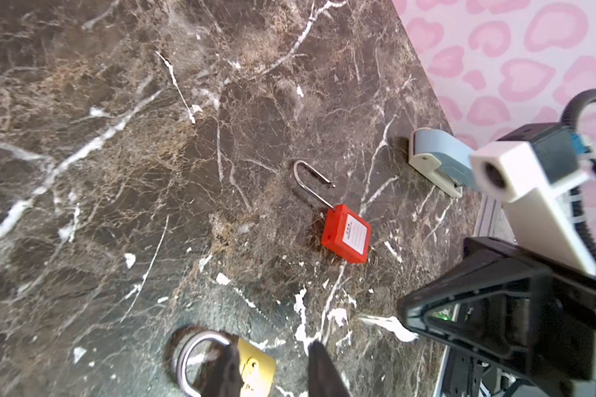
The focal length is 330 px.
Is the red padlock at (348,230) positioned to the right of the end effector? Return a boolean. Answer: true
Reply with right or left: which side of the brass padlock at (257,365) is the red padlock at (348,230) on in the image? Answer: right
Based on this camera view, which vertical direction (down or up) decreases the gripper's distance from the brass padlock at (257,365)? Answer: down
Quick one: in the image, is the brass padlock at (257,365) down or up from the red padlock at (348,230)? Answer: down
